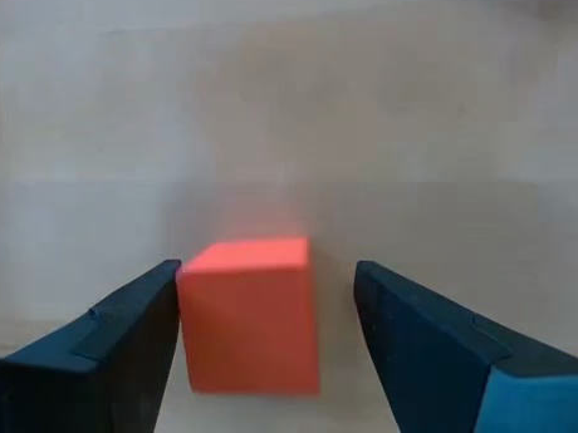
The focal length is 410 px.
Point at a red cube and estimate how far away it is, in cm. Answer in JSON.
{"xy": [249, 314], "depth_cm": 9.2}
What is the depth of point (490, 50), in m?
0.103
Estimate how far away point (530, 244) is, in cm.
10.6
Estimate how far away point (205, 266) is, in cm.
9.5
